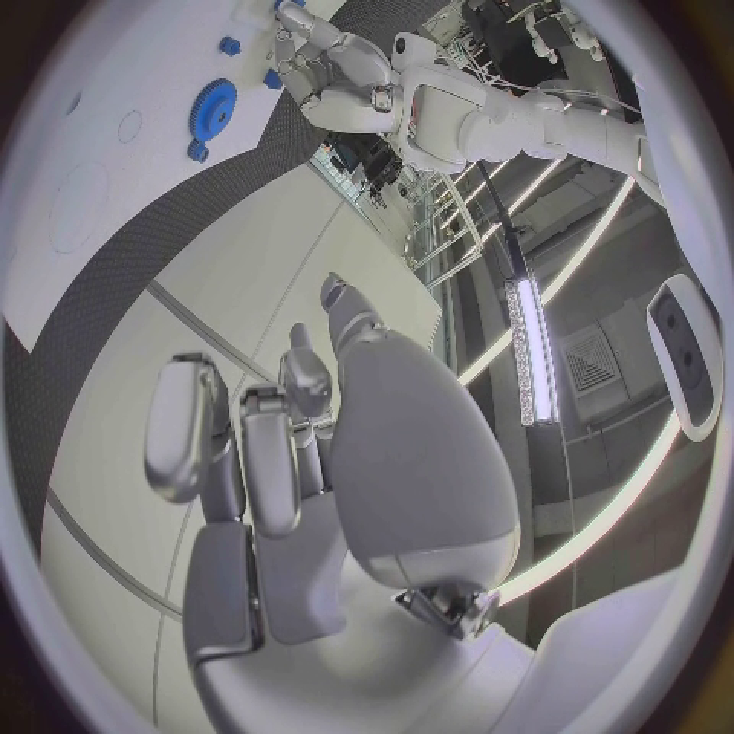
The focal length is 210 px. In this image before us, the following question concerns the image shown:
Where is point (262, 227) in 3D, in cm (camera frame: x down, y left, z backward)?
(-64.4, 56.4, -100.8)

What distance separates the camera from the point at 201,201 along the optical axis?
0.769 feet

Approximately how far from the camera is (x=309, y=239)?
3.826ft

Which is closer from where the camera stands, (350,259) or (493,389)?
(350,259)

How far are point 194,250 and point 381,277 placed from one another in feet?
3.748

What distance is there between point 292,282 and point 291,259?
112 mm

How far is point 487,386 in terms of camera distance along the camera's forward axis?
2.340 metres

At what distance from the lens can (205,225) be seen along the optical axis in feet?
0.975

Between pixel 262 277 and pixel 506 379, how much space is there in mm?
2653

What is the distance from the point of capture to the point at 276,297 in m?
1.126

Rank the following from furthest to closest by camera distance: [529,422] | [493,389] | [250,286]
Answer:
1. [493,389]
2. [250,286]
3. [529,422]

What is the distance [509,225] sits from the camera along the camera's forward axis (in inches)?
21.56

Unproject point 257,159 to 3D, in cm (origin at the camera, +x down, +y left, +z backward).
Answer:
(-33.3, 20.6, -30.5)

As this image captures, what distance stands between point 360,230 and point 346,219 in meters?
0.107

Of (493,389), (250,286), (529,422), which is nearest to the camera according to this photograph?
(529,422)

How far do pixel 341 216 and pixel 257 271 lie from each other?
0.601m

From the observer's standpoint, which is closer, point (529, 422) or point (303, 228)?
point (529, 422)

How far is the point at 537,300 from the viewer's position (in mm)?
484

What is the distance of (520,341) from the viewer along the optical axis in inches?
20.35

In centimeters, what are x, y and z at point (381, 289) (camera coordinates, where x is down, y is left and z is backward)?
(-41.9, -14.0, -135.7)

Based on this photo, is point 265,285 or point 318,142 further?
point 265,285

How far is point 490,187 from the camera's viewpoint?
538 millimetres

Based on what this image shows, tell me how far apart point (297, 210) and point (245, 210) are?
312mm
